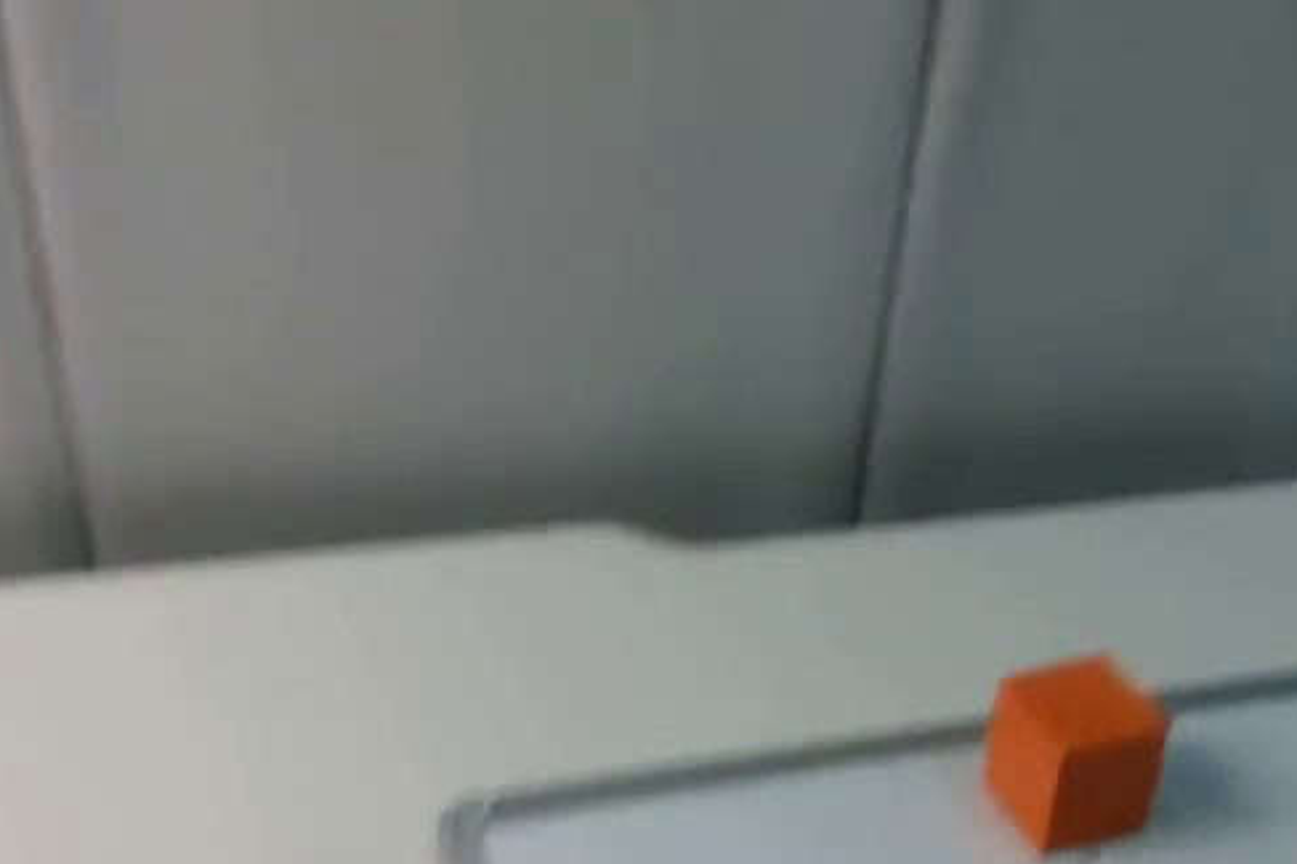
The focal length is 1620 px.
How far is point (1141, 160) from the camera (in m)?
0.81
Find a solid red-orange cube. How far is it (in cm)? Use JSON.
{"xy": [1075, 753], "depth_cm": 60.1}
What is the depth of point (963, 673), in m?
0.72
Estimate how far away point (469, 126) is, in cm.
73.0
